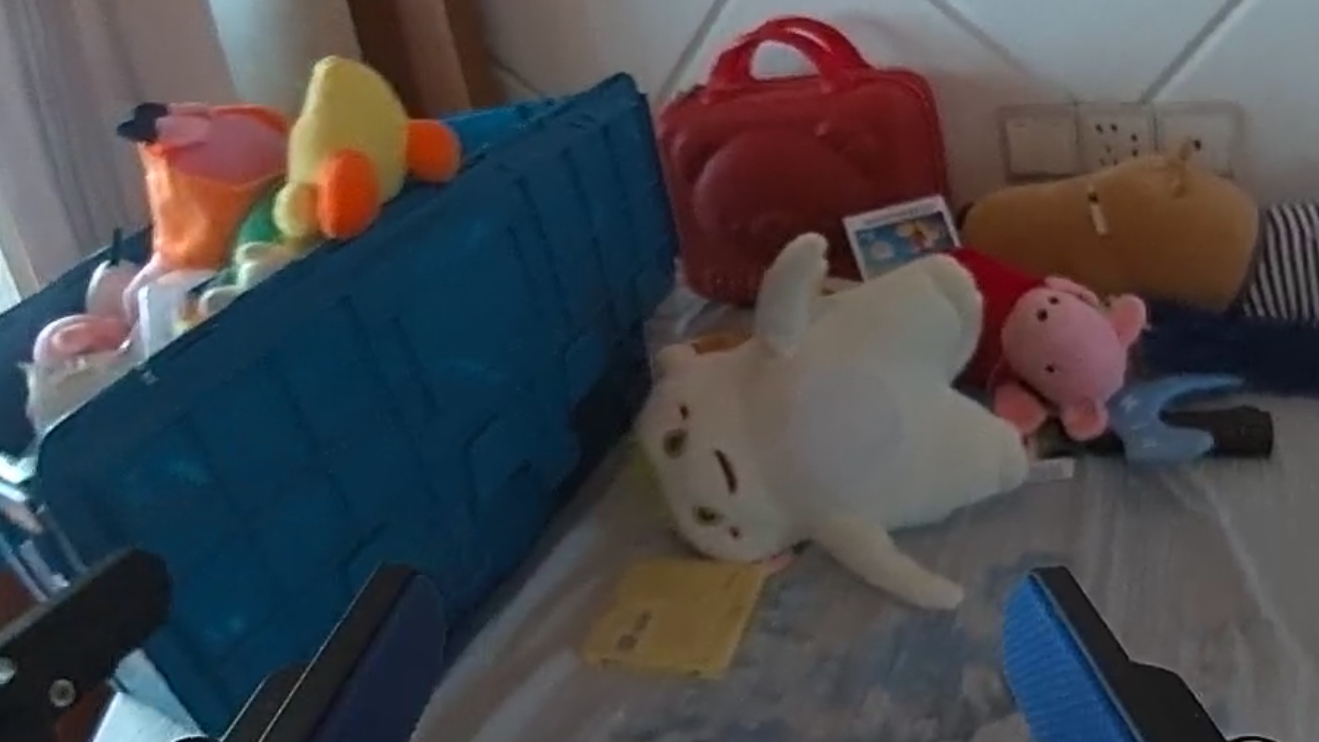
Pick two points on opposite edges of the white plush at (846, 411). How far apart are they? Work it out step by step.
True span: about 26.4 cm
Edge pixels: (654, 365), (1029, 456)
Span in pixels = sqrt((1029 - 654)^2 + (456 - 365)^2) = 386 px
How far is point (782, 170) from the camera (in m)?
0.874
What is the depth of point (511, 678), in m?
0.564
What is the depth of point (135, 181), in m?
1.540
